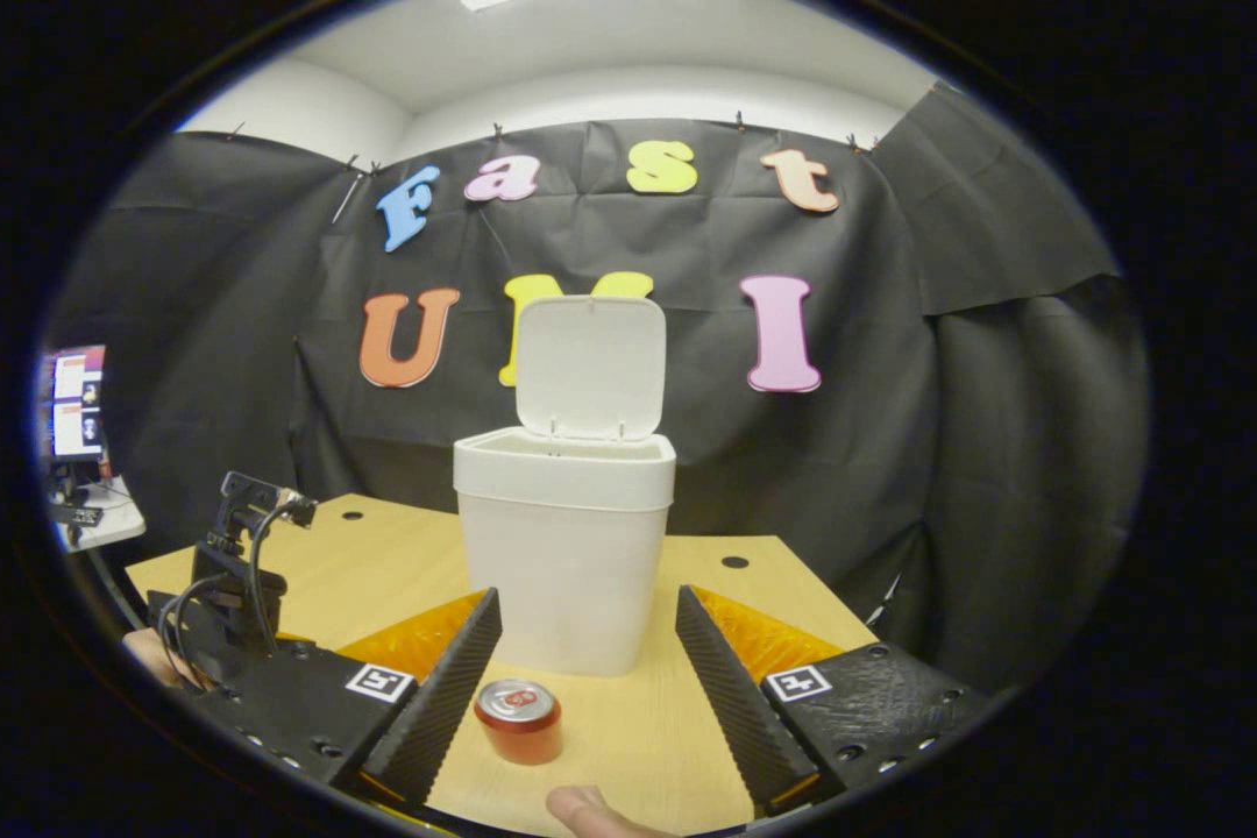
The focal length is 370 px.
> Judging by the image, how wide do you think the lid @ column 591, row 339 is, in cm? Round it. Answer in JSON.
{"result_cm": 19}
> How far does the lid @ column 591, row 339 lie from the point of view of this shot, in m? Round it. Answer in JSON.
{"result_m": 0.46}
